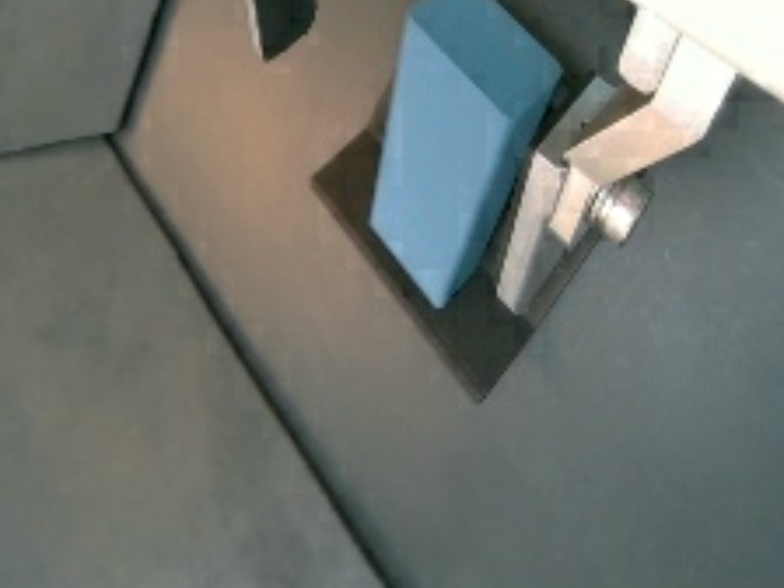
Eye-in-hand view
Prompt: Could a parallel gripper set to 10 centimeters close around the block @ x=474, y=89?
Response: yes

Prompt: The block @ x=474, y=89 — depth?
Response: 18.2 centimeters

